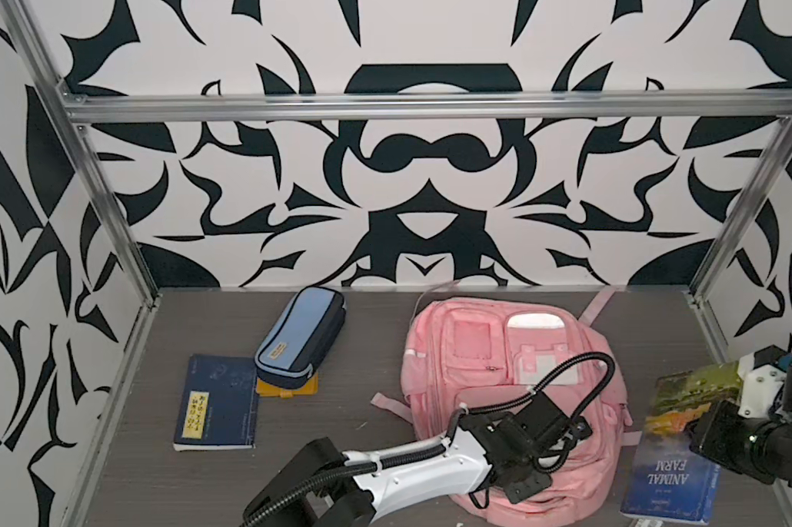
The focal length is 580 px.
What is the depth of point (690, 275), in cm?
127.5
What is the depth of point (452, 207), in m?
1.147
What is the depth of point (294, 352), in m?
1.063
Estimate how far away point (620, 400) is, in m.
1.041
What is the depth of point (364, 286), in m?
1.296
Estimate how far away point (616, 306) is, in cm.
123.3
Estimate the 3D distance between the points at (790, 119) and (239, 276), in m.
1.067
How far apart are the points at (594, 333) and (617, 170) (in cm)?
30.7
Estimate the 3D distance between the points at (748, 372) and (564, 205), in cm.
56.5
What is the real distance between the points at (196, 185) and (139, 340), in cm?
35.9
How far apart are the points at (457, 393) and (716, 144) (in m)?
0.643
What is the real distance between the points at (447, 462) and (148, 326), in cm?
85.8
